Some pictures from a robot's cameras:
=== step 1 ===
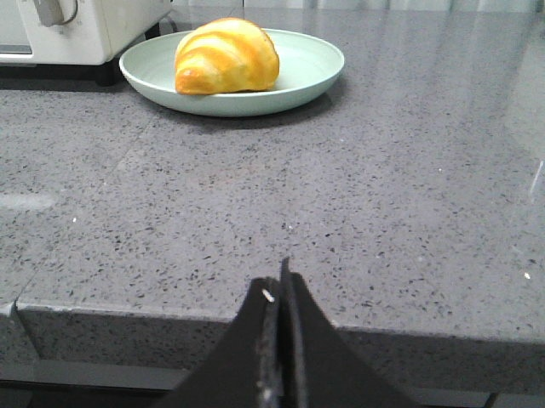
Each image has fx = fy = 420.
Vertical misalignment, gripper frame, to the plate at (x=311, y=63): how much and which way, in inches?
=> 1.8 up
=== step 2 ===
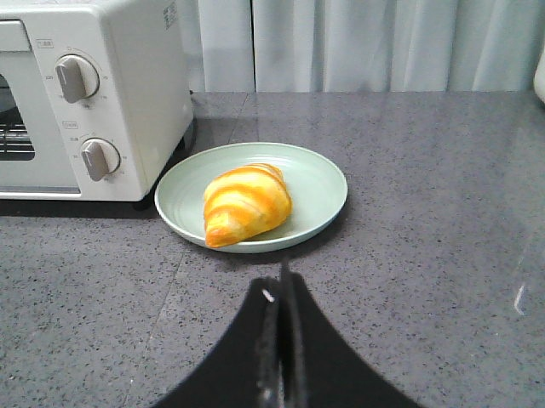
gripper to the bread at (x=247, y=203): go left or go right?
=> left
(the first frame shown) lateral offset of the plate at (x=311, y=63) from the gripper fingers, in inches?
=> 1.4 to the right
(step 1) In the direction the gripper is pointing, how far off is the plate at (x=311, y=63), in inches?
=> 12.9
